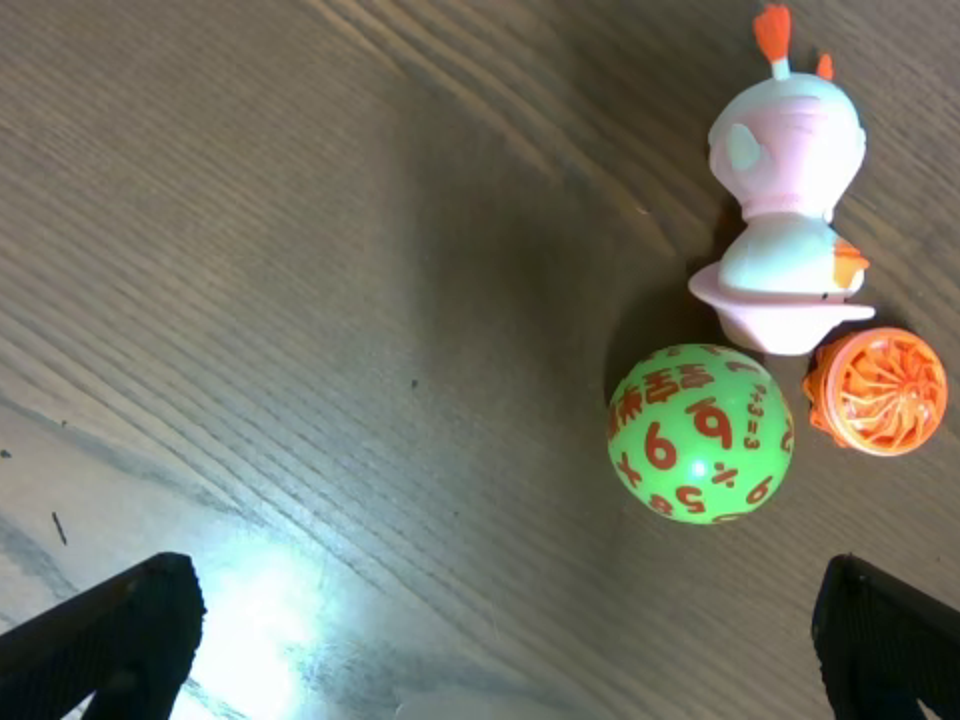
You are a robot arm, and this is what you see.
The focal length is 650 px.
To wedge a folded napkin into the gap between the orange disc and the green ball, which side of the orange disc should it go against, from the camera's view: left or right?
left

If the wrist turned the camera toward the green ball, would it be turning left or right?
right

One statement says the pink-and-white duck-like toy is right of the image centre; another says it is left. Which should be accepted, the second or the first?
the first

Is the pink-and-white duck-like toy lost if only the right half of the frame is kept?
no

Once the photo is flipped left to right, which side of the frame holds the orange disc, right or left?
left

